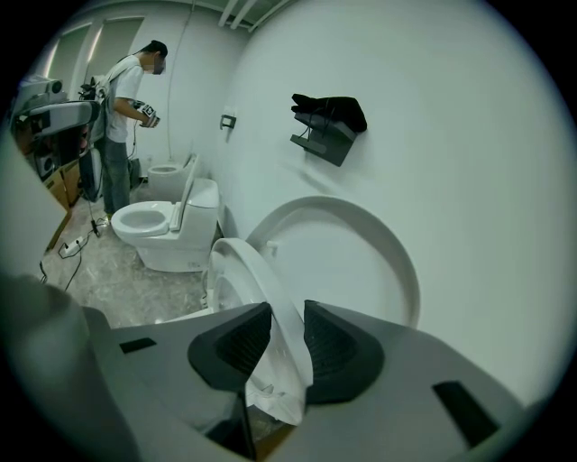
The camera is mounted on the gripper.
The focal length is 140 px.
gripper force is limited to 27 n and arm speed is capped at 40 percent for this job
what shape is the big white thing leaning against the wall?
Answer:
round, like a disc
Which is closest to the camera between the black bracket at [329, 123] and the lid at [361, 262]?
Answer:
lid
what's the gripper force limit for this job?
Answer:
27 n
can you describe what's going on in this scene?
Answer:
it's a pale room with white walls, toilets on a grey floor and a large white piece against the wall. someone in a cap stands at the back holding something, with equipment and cables nearby. the gripper's two dark fingers are in the foreground.
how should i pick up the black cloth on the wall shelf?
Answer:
pinch a loose fold and lift it straight up so you don't pull on the shelf.
